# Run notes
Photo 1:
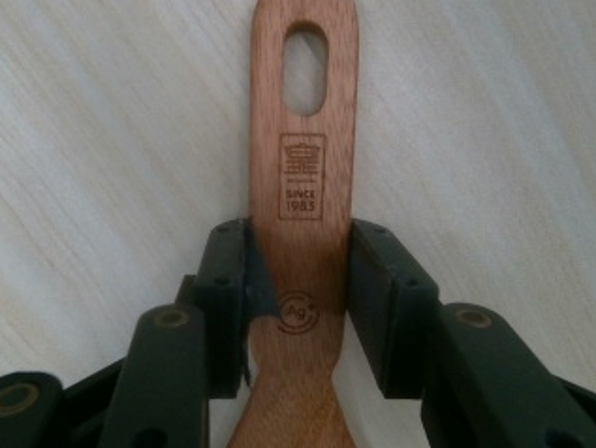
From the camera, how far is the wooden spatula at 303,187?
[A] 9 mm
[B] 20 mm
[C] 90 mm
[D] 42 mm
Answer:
C
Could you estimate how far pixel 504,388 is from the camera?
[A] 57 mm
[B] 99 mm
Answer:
A
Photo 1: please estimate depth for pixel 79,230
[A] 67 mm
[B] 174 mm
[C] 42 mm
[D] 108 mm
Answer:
D
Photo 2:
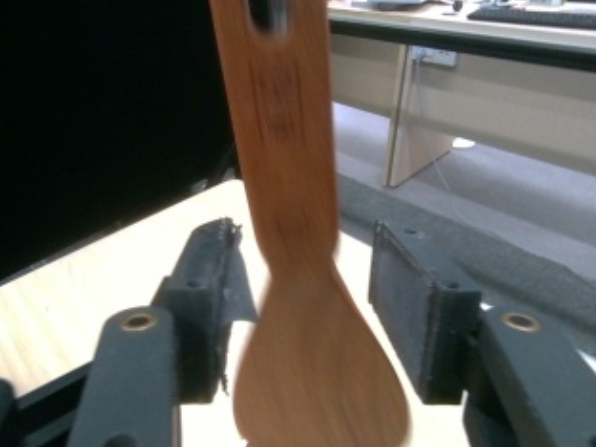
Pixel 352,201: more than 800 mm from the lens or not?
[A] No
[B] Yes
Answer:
B
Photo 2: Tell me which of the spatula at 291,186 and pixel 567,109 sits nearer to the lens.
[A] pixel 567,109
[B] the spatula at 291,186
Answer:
B
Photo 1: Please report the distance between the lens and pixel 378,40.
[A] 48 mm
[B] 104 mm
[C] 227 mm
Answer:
B
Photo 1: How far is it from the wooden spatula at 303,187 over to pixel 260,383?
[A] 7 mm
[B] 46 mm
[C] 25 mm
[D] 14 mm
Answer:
B
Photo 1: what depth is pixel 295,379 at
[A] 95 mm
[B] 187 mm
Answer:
A
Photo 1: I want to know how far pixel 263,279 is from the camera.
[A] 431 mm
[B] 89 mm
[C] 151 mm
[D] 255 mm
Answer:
B
